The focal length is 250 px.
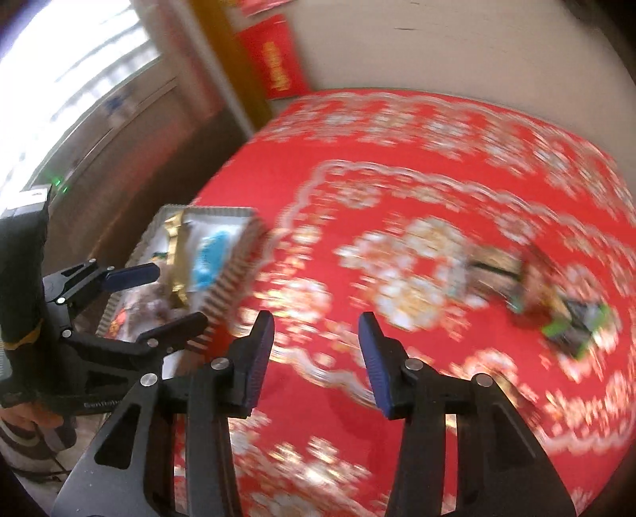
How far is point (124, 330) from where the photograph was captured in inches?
9.20

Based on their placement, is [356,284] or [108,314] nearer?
[356,284]

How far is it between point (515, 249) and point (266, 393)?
0.295 metres

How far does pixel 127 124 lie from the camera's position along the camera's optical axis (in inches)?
14.85

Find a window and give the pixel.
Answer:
[72,79]

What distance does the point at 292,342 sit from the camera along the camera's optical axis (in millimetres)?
224

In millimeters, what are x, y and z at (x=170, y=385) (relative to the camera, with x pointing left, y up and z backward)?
(51, -44, -68)

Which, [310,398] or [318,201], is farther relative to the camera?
[318,201]

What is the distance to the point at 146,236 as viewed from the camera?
0.351m

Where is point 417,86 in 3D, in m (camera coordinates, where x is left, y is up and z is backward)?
(-0.235, 0.398, -0.418)

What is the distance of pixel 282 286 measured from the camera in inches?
10.23

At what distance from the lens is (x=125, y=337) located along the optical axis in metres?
0.226

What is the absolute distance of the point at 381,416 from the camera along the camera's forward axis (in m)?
0.167

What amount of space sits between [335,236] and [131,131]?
55.2 centimetres

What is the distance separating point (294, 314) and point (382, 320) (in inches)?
3.38

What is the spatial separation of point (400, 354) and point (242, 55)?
792 mm

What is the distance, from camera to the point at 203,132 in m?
0.575

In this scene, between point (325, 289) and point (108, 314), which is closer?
point (325, 289)
